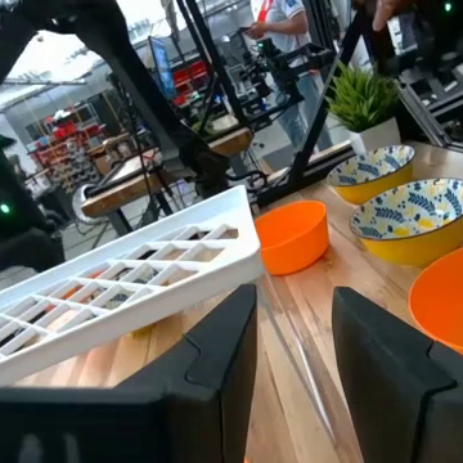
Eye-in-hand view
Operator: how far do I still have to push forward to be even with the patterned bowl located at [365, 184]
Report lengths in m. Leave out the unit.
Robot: 0.429
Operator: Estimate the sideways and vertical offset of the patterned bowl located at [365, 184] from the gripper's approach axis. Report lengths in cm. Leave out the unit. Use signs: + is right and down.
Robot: (11.8, 6.5)
